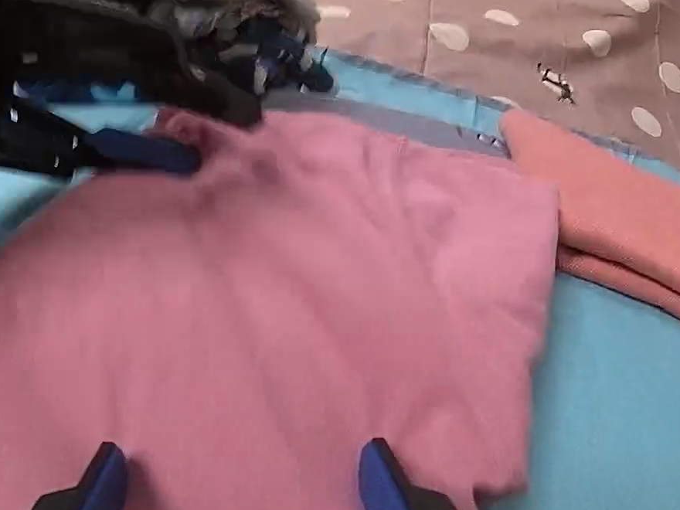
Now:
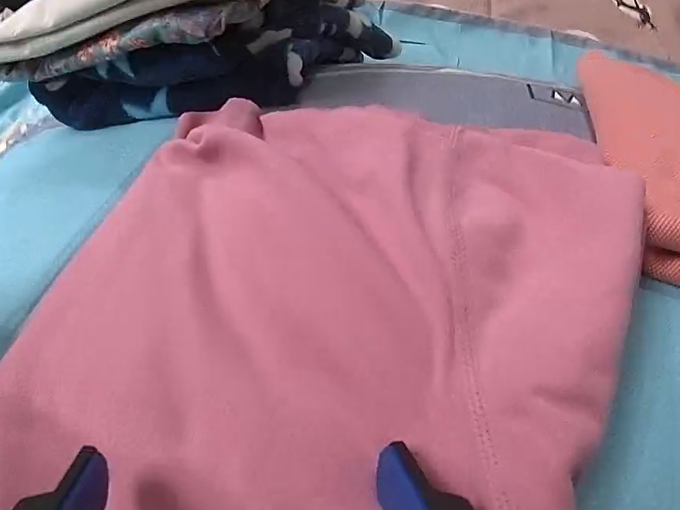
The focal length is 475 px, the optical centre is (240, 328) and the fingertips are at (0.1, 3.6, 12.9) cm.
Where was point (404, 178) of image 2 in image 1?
[360, 169]
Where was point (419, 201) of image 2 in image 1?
[373, 186]
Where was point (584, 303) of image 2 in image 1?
[510, 289]
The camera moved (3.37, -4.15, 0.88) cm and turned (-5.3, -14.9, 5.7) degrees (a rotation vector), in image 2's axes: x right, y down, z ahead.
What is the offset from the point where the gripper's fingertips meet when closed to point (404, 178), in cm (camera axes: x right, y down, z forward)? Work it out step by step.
Match in image 1: (360, 169)
Lens distortion: large, but it mostly cancels out here
With the camera's turn undone = (360, 169) rotated by (5.3, 14.9, -5.7) degrees = (490, 78)
Disparity in y = 78 - 178 = -100 px
Pixels from centre = 78 - 328 = -250 px
Depth = (focal length * move down - pixels from centre * move ahead) / disparity = (475 * (-4.15) - (-250) * 0.88) / (-100) = (-1971.25 - (-220)) / (-100) = -1751.25 / (-100) = 17.5 cm
Right of the camera ≈ 6.6 cm
Down from the camera ≈ -6.0 cm
From the fingertips = (right, down, depth) - fingertips = (6.6, -6.0, 17.5) - (0.1, 3.6, 12.9) = (6.5, -9.6, 4.6) cm
Would closing now pinch that exact spot? no
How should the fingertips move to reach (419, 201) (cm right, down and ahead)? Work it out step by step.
Match in image 1: (373, 186)
Lens distortion: large, but it mostly cancels out here
With the camera's turn undone = (373, 186) rotated by (5.3, 14.9, -5.7) degrees = (508, 95)
Disparity in y = 95 - 201 = -106 px
Pixels from centre = 95 - 328 = -233 px
Depth = (focal length * move down - pixels from centre * move ahead) / disparity = (475 * (-4.15) - (-233) * 0.88) / (-106) = (-1971.25 - (-205.04)) / (-106) = -1766.21 / (-106) = 16.7 cm
Right of the camera ≈ 6.8 cm
Down from the camera ≈ -4.8 cm
From the fingertips = (right, down, depth) - fingertips = (6.8, -4.8, 16.7) - (0.1, 3.6, 12.9) = (6.7, -8.4, 3.8) cm
Would closing now pinch that exact spot? no
